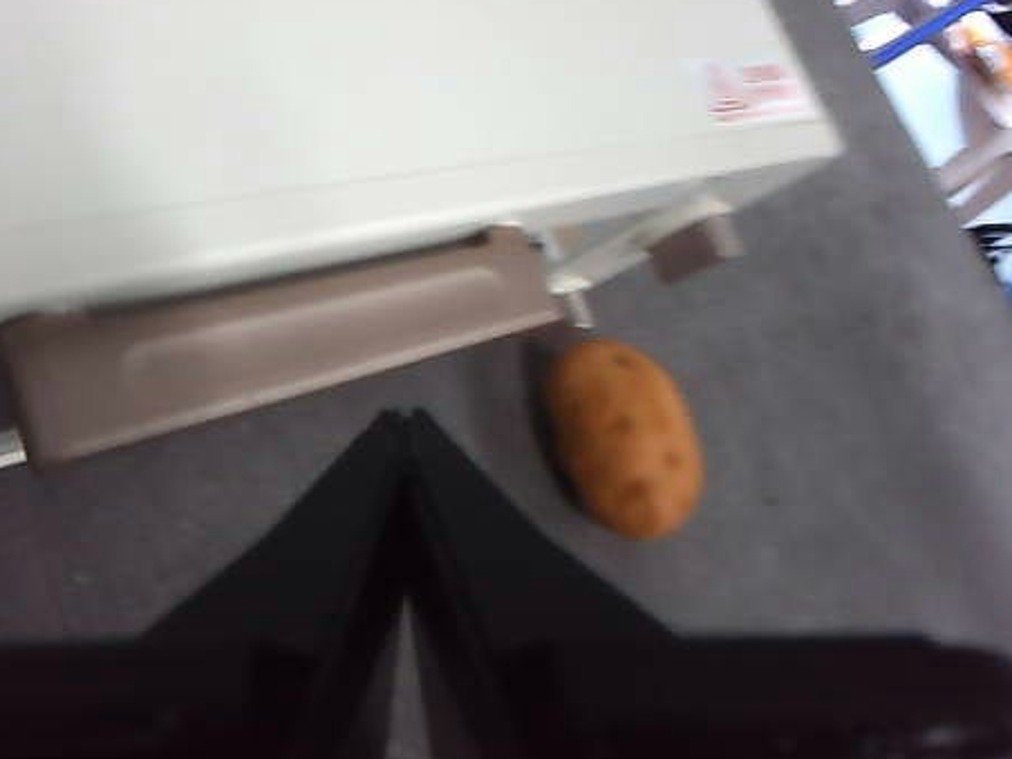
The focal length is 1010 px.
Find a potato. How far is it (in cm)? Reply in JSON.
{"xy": [628, 437], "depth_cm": 45.0}
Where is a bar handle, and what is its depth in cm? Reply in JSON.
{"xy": [274, 341], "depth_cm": 21.0}
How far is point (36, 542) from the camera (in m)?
0.358
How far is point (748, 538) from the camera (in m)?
0.544
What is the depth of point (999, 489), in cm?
68.5
